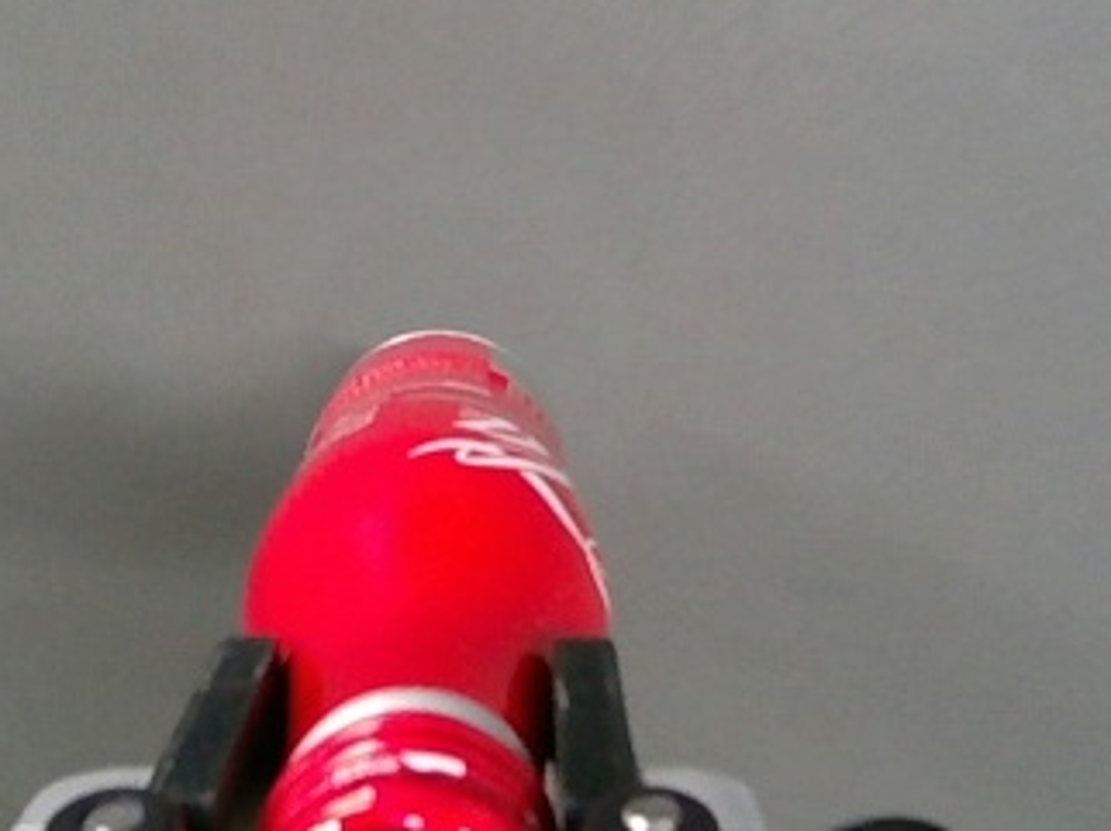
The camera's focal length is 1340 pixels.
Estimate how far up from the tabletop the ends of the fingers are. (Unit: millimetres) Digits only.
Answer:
195
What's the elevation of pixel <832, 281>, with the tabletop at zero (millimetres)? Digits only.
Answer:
0
